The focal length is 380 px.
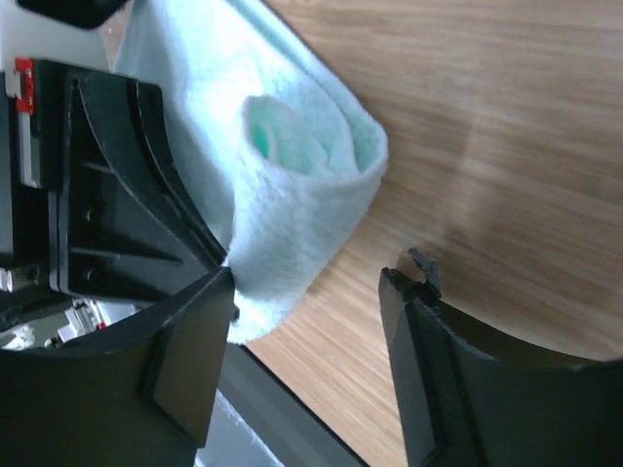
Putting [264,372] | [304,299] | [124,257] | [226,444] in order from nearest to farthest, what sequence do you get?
[124,257] → [304,299] → [264,372] → [226,444]

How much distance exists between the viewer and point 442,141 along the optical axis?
11.4cm

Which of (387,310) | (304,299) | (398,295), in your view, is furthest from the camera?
(304,299)

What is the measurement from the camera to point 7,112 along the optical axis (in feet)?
0.47

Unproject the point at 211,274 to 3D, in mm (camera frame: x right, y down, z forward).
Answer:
(-36, 15, 135)

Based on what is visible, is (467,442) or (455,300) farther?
(455,300)

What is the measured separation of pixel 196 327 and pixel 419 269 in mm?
80

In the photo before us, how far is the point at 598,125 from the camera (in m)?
0.09

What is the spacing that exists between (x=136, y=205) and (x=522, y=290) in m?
0.16

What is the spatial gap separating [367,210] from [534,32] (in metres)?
0.08

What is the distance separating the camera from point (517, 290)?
0.375 feet

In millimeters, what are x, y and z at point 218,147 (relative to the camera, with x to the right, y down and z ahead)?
(-44, -41, 182)

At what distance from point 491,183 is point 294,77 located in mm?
80

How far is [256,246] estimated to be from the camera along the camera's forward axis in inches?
5.32

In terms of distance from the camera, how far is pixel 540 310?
111mm

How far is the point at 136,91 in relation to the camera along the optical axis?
17.5 cm

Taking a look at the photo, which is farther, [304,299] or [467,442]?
[304,299]

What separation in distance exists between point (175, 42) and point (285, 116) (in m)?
0.08

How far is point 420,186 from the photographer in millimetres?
126

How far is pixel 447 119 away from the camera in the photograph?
0.11 metres

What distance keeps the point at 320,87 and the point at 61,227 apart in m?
0.13

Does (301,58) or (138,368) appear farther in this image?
(301,58)

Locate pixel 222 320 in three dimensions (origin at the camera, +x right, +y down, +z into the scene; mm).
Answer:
(-31, 31, 135)
